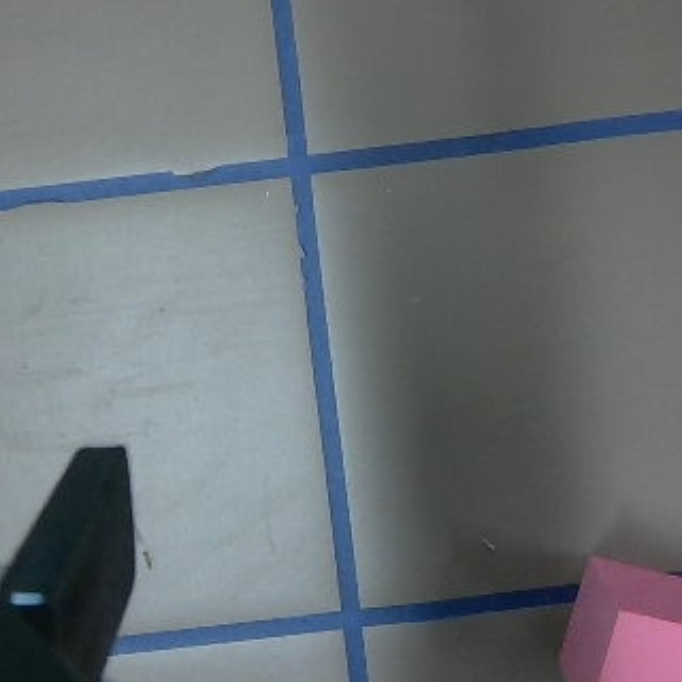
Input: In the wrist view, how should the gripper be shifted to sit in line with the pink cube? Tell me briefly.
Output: Roughly 11.6 cm to the right and 20.9 cm down.
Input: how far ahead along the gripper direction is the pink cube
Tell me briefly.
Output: Estimated 25.9 cm.
